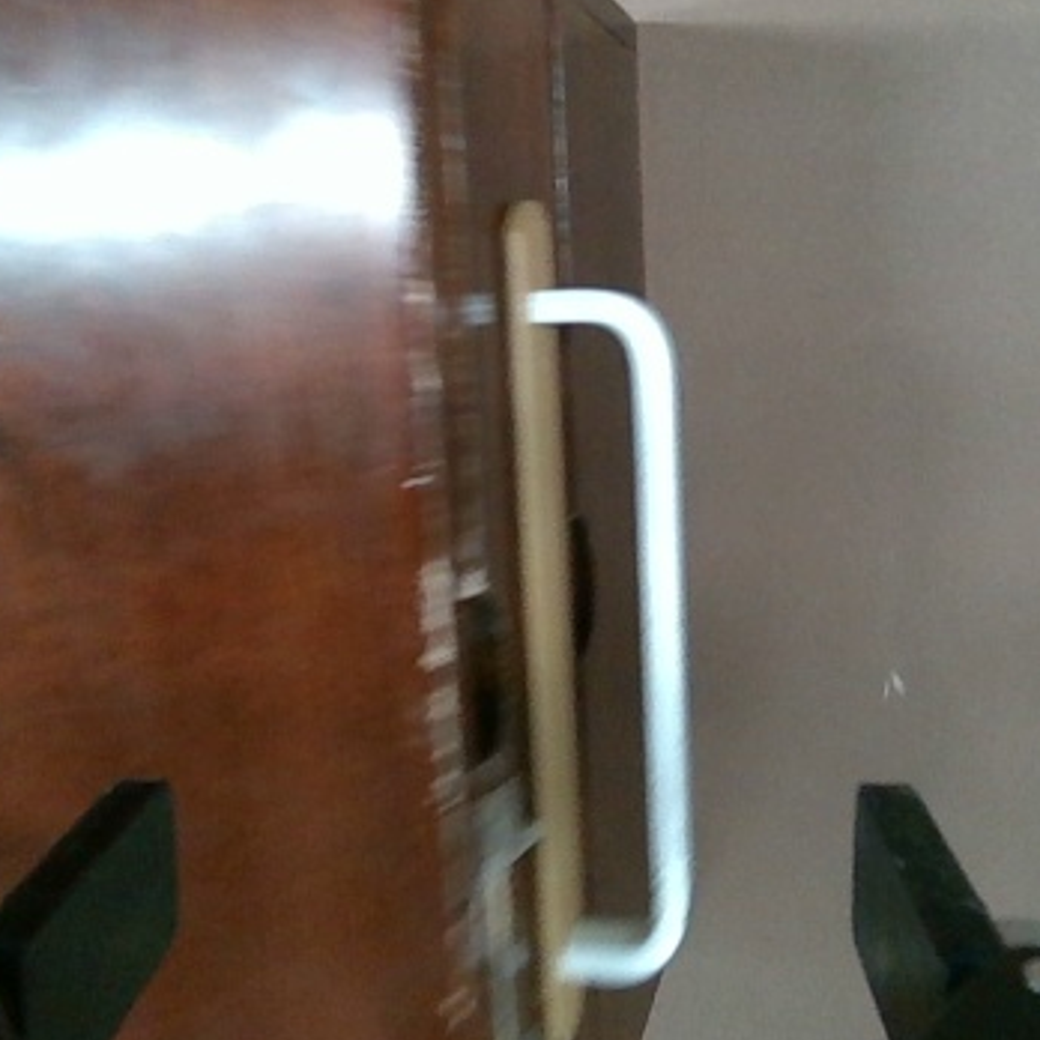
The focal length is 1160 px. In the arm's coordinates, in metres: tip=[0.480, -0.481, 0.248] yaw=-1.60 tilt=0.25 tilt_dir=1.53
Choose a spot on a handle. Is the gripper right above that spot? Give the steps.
Handle: pixel (652, 605)
Going straight down, the gripper lands at: (656, 640)
Offset right in the picture ≈ -0.001 m
Offset up in the picture ≈ 0.008 m
Picture right, in the arm's axes = (cos(yaw), sin(yaw)) = (cos(-1.60), sin(-1.60)) = (-0.029, -1.000)
Picture up, in the arm's axes = (-sin(yaw), cos(yaw)) = (1.000, -0.029)
Move = offset right × picture right + offset up × picture up = -0.001 × (-0.029, -1.000) + 0.008 × (1.000, -0.029) = (0.008, 0.001) m
Goal = tip + move = (0.480, -0.481) + (0.008, 0.001) = (0.488, -0.480) m
Distance to move = √(0.008² + 0.001²) = 0.008 m
Lined up (within 0.02 m)? 0.008 < 0.02, so yes
